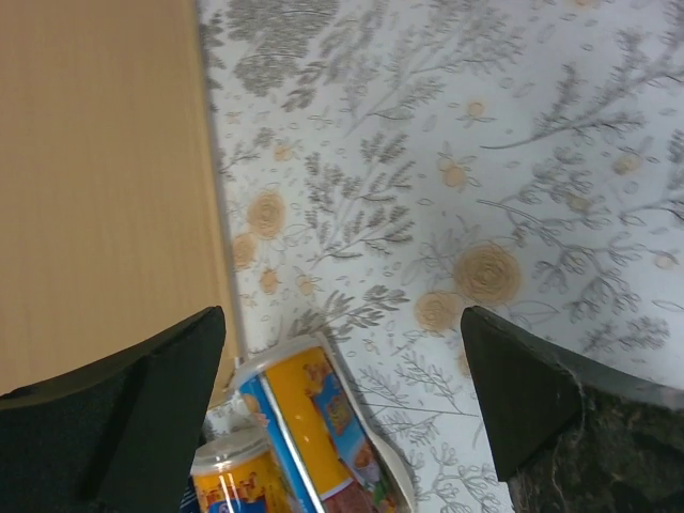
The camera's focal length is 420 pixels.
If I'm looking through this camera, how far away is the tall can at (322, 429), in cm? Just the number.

26.3

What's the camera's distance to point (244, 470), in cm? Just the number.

30.1

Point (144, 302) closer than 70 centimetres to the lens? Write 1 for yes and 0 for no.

1

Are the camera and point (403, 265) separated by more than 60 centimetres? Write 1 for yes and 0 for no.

0

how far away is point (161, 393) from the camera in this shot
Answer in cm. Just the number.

9.8

